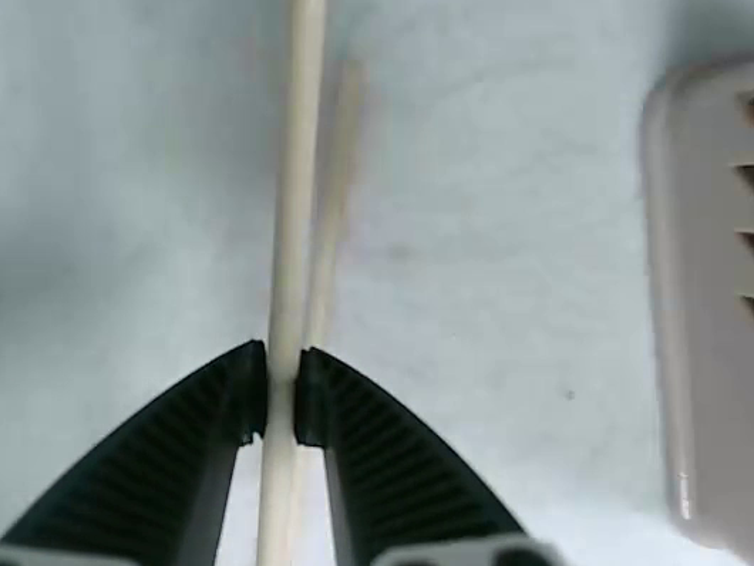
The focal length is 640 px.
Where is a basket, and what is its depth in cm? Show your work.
Pixel: (707, 303)
Opposite edges: (699, 66), (699, 542)
Apparent size = 542 − 66 = 476 px
Actual size ≈ 14.0 cm
Depth = focal length × actual size ÷ apparent size = 640 × 14.0 ÷ 476 = 18.8 cm
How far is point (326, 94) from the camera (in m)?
0.167
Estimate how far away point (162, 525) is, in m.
0.088
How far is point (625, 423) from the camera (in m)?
0.189
